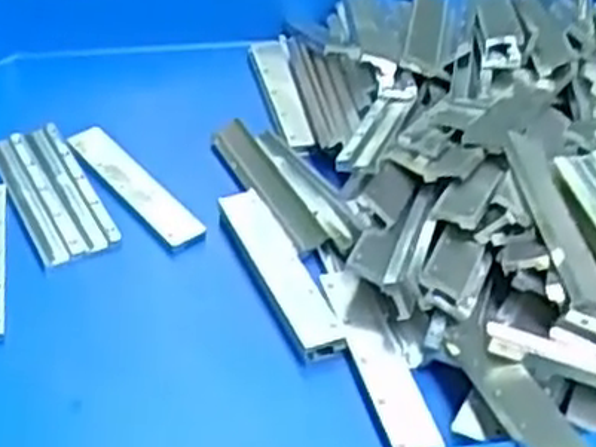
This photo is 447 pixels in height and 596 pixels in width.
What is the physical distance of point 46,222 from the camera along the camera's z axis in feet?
1.324

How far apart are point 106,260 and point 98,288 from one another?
0.053 feet

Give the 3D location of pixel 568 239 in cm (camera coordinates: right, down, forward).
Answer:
(9.7, 0.6, 37.6)

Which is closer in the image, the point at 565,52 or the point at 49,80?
the point at 565,52

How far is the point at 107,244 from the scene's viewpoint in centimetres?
39.3

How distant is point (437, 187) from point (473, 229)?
0.084ft

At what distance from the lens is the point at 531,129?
1.341 feet

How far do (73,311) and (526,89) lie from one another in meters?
0.212

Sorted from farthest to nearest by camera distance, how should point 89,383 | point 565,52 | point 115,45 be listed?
point 115,45 → point 565,52 → point 89,383

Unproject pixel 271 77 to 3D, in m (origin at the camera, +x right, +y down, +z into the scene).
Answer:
(-0.013, -0.069, 0.476)

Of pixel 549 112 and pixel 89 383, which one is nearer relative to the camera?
pixel 89 383

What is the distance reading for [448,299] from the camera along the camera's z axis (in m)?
0.360

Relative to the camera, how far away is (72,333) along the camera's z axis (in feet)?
1.172

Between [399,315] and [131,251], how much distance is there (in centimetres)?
10.7

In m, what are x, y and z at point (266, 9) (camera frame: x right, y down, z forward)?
(-0.016, -0.109, 0.508)

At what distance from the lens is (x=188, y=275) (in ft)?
1.245

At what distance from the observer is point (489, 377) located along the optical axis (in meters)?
0.329

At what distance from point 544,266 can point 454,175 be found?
0.052 metres

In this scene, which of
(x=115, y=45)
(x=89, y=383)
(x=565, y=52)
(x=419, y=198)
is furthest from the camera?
(x=115, y=45)

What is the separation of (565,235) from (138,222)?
163mm

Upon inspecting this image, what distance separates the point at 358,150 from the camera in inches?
15.26

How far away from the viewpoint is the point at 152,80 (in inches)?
19.54

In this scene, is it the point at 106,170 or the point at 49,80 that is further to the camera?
the point at 49,80
